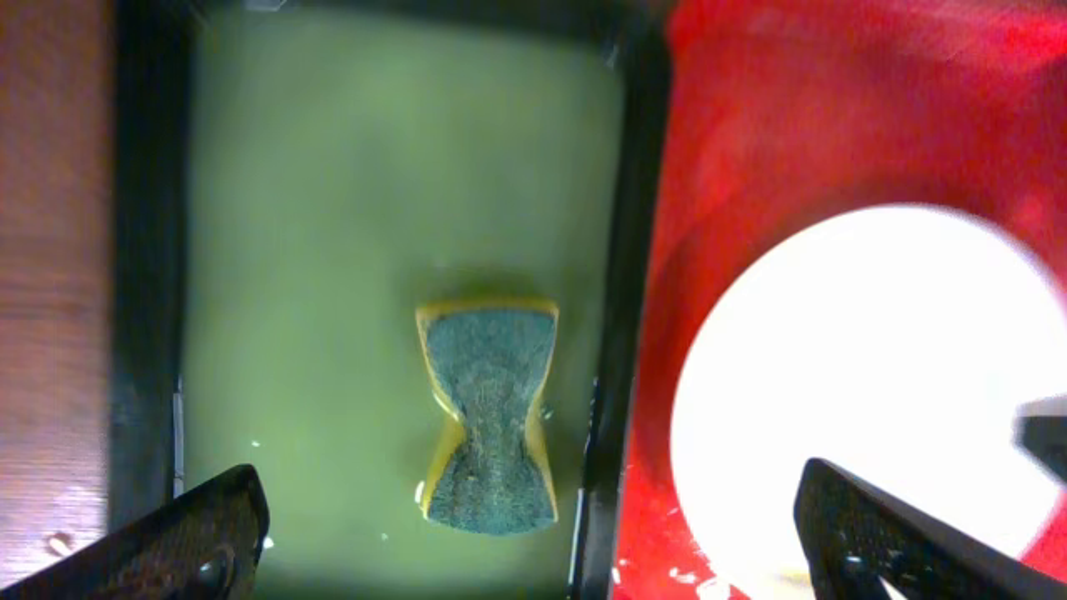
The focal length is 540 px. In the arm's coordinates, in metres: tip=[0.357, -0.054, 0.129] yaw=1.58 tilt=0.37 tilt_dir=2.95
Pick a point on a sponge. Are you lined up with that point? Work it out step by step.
Sponge: pixel (489, 415)
Going straight down, the gripper lands at: (510, 358)
Offset right in the picture ≈ -0.009 m
Offset up in the picture ≈ -0.022 m
Picture right, in the arm's axes = (cos(yaw), sin(yaw)) = (cos(1.58), sin(1.58)) = (-0.009, 1.000)
Picture up, in the arm's axes = (-sin(yaw), cos(yaw)) = (-1.000, -0.009)
Move = offset right × picture right + offset up × picture up = -0.009 × (-0.009, 1.000) + (-0.022) × (-1.000, -0.009) = (0.022, -0.009) m
New position = tip + move = (0.357, -0.054) + (0.022, -0.009) = (0.379, -0.063) m
Distance to move = √(0.022² + (-0.009)²) = 0.024 m
Lined up (within 0.02 m)? 0.024 ≥ 0.02, so no
